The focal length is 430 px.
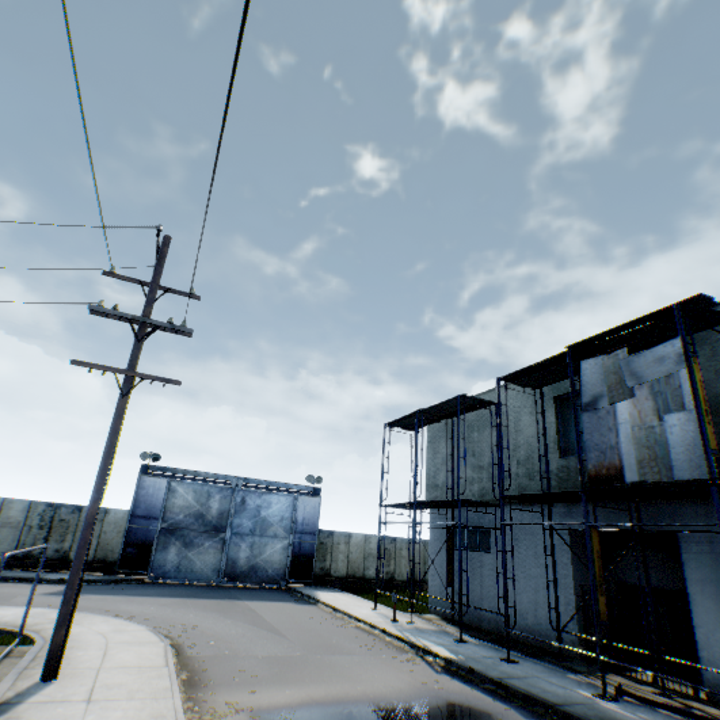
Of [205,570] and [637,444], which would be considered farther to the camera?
[205,570]

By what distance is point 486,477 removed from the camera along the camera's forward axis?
19281 millimetres

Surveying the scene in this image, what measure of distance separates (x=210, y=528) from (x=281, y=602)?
7.66m

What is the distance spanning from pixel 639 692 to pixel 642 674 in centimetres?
239

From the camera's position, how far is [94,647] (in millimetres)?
9672

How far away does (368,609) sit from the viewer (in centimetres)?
1955

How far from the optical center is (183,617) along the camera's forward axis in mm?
14827

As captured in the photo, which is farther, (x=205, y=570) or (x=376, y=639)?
(x=205, y=570)

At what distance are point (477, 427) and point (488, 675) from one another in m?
11.1

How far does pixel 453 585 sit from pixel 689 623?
8.23 m

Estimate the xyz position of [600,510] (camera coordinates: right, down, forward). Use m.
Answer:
(7.82, 5.00, 14.41)

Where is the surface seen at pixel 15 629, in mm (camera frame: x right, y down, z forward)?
(-8875, 6981, 10420)

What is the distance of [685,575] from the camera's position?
11.8 meters

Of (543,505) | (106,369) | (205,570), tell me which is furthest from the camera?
(205,570)

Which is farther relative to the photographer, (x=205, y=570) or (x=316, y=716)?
(x=205, y=570)

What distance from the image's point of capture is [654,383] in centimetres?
1104

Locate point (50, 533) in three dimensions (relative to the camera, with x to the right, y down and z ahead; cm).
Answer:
(-1668, 943, 2214)

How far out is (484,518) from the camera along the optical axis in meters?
19.0

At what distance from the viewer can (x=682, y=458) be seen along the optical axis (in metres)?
10.0

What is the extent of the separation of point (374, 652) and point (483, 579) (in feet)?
23.7

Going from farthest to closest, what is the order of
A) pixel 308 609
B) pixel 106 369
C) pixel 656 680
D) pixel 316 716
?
pixel 308 609
pixel 656 680
pixel 106 369
pixel 316 716

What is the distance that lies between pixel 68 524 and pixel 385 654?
767 inches

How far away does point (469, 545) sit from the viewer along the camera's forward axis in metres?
19.6
